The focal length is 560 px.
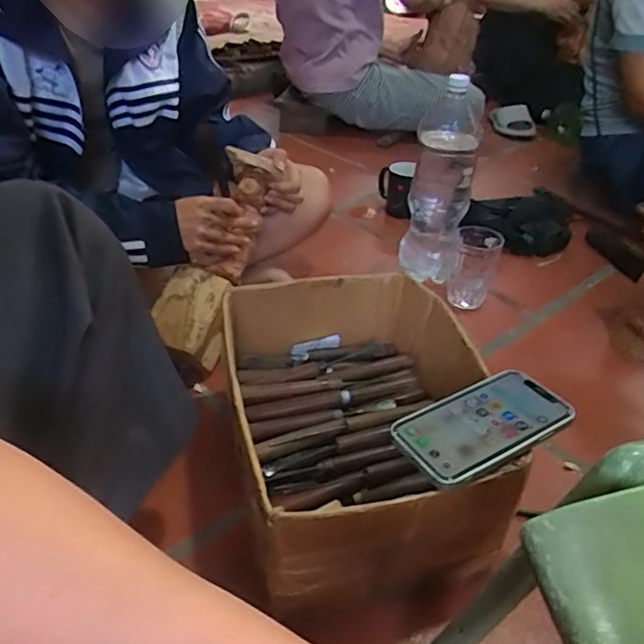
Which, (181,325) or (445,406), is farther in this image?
(181,325)

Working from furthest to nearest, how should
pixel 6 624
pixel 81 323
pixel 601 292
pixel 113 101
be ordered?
pixel 601 292
pixel 113 101
pixel 81 323
pixel 6 624

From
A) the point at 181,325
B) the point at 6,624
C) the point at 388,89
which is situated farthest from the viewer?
the point at 388,89

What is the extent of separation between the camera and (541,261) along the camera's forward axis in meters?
1.085

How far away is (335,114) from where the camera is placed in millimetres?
1671

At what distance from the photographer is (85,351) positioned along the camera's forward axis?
13.66 inches

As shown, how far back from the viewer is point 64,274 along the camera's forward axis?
340 mm

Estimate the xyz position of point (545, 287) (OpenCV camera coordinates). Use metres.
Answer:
(0.432, -0.066, 1.091)

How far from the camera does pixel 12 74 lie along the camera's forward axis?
27.51 inches

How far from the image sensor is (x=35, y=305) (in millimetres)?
334

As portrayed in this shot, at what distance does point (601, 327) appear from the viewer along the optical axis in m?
0.926

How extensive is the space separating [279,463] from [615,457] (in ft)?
1.137

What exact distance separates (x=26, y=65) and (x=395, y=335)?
0.587 metres

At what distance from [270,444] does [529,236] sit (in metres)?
0.738

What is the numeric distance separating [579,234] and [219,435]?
88.2cm

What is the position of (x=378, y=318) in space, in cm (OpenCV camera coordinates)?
(7.2, -0.5, 71.4)

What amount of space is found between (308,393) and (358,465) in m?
0.114

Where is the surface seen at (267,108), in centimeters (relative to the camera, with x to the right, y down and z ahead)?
(-18.4, -72.7, 191.5)

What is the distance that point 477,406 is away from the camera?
1.628ft

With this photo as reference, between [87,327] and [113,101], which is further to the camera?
[113,101]

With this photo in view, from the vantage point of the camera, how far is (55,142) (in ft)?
2.571

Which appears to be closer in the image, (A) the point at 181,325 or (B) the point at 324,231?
(A) the point at 181,325
